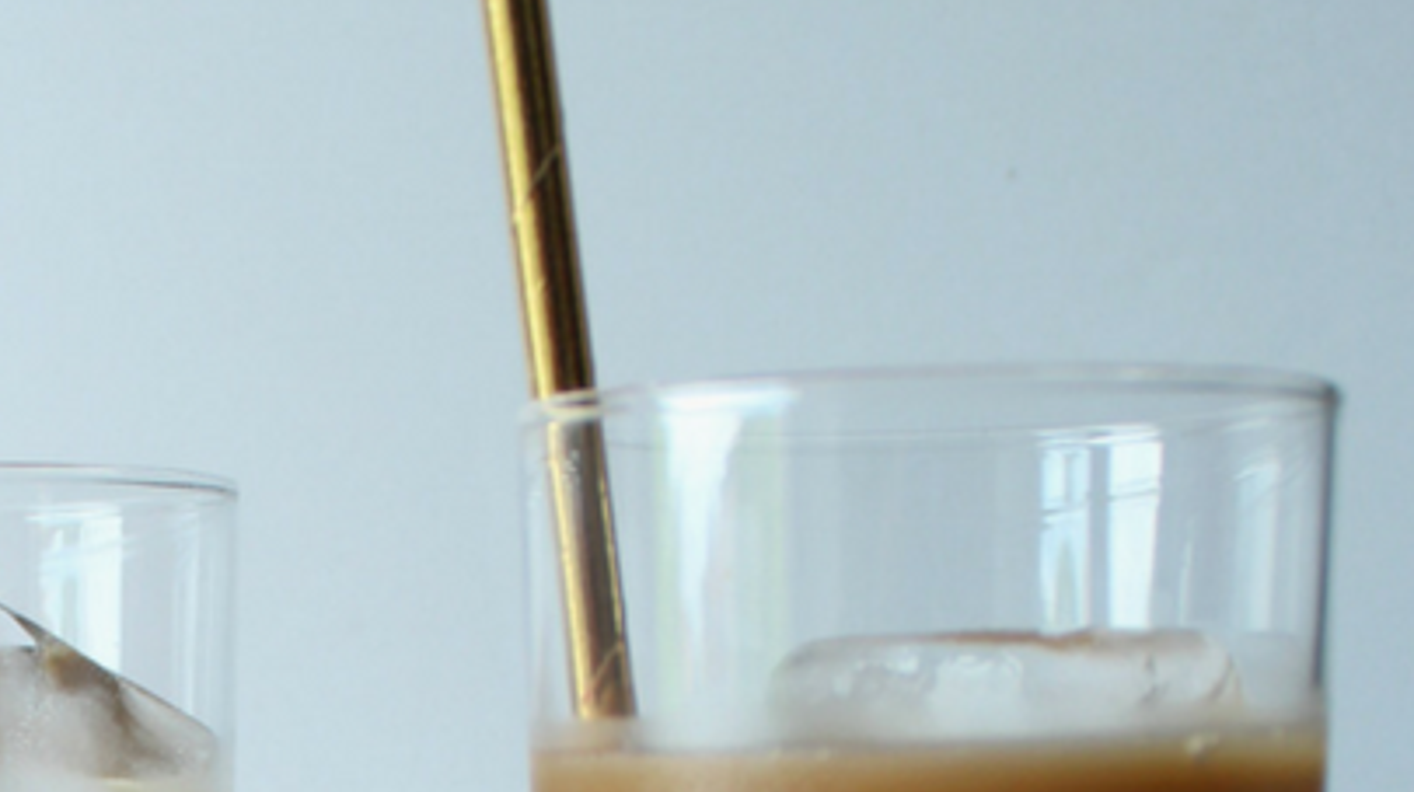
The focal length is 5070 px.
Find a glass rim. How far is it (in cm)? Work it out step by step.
Pixel: (951, 389)
Edges: (521, 409), (1335, 389)
Apparent size = √((1335 − 521)² + (409 − 389)²) = 814 px
True size ≈ 6.5 cm
Distance = focal length × true size / apparent size = 5070 × 6.5 / 814 = 40.5 cm
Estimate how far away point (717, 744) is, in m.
0.409
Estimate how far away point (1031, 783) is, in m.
0.403
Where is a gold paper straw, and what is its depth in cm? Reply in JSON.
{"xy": [542, 245], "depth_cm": 43.7}
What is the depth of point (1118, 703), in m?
0.405
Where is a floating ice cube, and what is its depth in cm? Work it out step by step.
Pixel: (1003, 689)
Edges: (769, 692), (1241, 685)
Apparent size = √((1241 − 769)² + (692 − 685)²) = 472 px
True size ≈ 3.7 cm
Distance = focal length × true size / apparent size = 5070 × 3.7 / 472 = 39.7 cm
